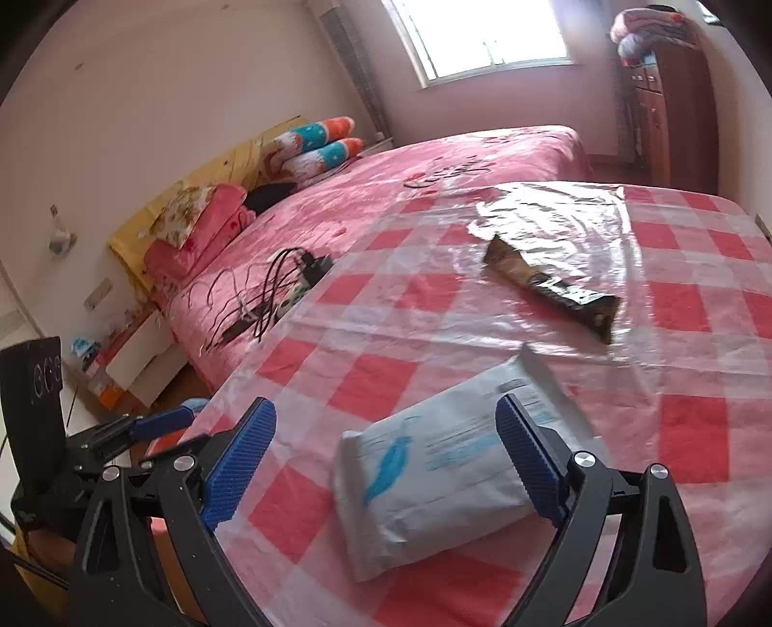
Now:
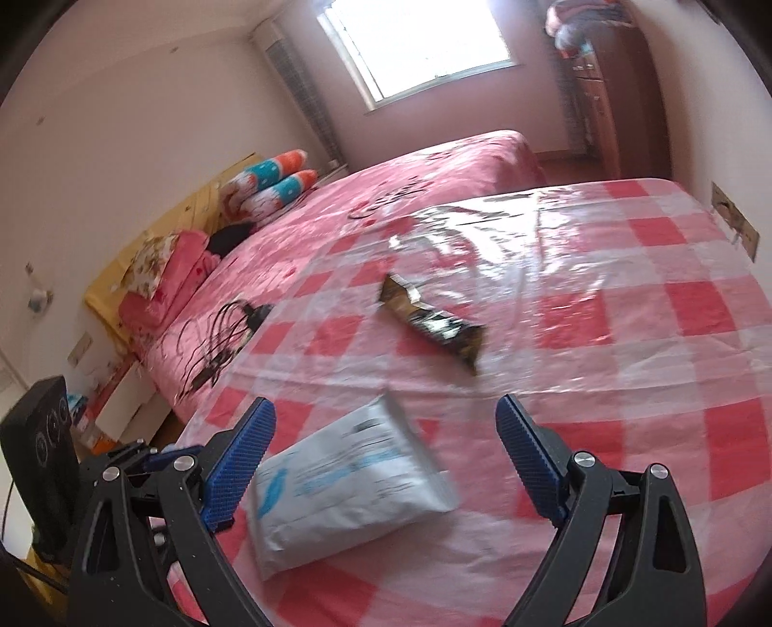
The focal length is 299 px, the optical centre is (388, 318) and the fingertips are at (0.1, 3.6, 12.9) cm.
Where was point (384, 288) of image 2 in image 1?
[491, 249]
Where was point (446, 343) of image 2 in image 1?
[578, 309]
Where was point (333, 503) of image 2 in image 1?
[486, 477]
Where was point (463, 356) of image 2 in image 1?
[598, 323]
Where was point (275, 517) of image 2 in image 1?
[397, 498]
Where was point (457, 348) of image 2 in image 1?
[590, 315]
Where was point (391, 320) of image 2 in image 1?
[502, 282]
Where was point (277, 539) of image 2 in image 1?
[399, 527]
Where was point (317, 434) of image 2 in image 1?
[445, 394]
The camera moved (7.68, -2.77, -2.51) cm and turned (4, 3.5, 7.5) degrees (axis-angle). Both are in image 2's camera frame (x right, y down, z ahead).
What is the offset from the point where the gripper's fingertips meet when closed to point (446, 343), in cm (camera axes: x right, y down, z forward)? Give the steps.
Match in image 1: (578, 309)
Lens distortion: too large to triangulate
Depth ≈ 21.3 cm
Right of the camera = (x − centre x) × depth / focal length = (446 − 388) × 21.3 / 299 = 4.1 cm
Down from the camera = (y − centre y) × depth / focal length = (343 − 318) × 21.3 / 299 = 1.8 cm
From the fingertips = (right, down, depth) − fingertips = (4.1, 1.8, 21.3) − (0.1, 3.6, 12.9) = (4.0, -1.8, 8.4) cm
If I closed now, would that point be between the fingertips? no
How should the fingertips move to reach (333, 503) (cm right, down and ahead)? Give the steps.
Match in image 1: (486, 477)
Lens distortion: too large to triangulate
Depth ≈ 14.0 cm
Right of the camera ≈ -3.1 cm
Down from the camera ≈ 10.2 cm
From the fingertips = (right, down, depth) − fingertips = (-3.1, 10.2, 14.0) − (0.1, 3.6, 12.9) = (-3.2, 6.6, 1.1) cm
If I closed now, would that point be between the fingertips? no
